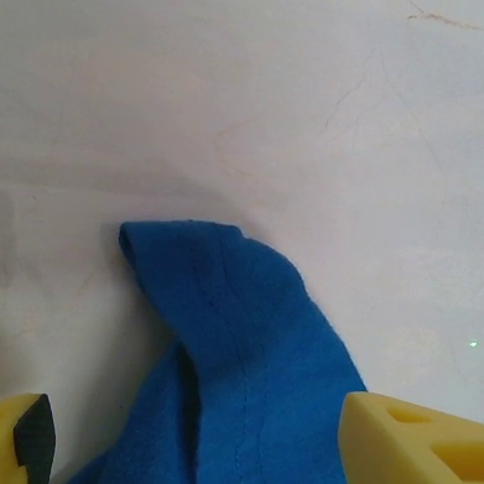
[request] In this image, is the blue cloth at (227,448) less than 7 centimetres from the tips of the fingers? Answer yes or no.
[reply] Yes
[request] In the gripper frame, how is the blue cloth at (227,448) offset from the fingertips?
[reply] Right 0.8 centimetres, down 2.4 centimetres, forward 1.3 centimetres
